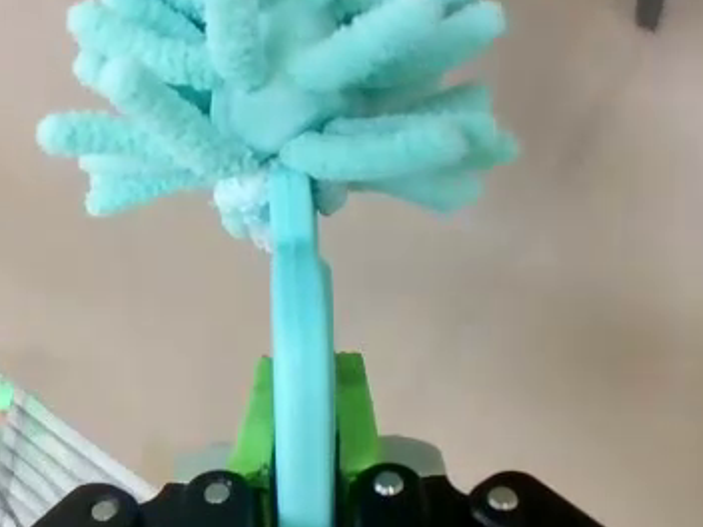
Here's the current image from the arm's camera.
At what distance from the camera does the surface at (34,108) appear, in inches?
19 in
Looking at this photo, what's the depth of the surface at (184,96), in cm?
12 cm
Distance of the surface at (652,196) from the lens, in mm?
347 mm
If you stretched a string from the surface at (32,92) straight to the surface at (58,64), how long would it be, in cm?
3 cm
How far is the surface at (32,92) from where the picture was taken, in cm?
49 cm
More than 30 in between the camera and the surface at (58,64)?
No
